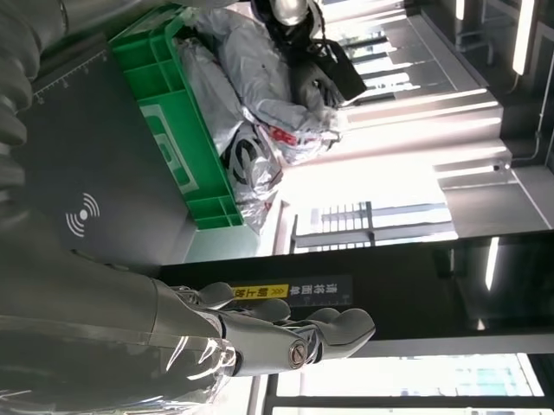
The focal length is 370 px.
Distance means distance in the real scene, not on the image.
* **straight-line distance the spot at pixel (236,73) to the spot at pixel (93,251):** 35.6 cm
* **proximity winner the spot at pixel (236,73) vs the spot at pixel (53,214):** the spot at pixel (53,214)
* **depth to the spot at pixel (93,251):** 46.7 cm
